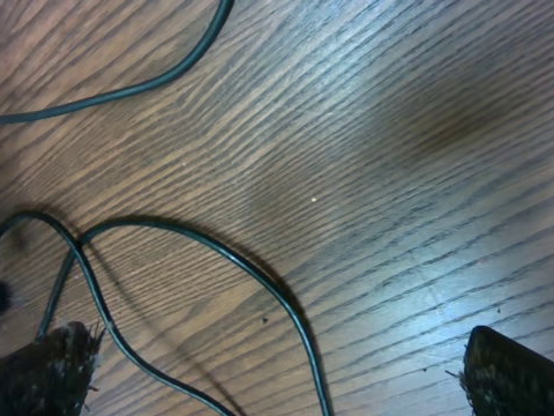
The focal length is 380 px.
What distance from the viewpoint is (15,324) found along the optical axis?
264mm

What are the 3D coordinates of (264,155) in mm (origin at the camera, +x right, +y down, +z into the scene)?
(-5, -23, 163)

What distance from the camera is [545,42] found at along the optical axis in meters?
0.12

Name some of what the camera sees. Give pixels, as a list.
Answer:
- cable strand [269, 286]

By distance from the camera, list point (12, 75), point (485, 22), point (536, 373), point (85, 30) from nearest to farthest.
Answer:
1. point (536, 373)
2. point (485, 22)
3. point (85, 30)
4. point (12, 75)

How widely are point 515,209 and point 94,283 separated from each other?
219mm

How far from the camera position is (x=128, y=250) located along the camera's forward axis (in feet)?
0.68

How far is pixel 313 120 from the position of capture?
151 millimetres

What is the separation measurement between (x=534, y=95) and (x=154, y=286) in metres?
0.20

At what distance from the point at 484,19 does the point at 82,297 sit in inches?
9.79

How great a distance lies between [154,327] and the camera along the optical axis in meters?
0.22

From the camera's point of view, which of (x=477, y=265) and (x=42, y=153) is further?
(x=42, y=153)

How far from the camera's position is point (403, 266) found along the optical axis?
0.16 m

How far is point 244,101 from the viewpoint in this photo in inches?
6.19

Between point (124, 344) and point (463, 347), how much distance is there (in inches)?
7.60

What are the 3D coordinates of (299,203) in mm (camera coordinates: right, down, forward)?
(10, -2, 166)

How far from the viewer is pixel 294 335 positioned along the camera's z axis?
0.631 ft

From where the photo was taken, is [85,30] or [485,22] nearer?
[485,22]
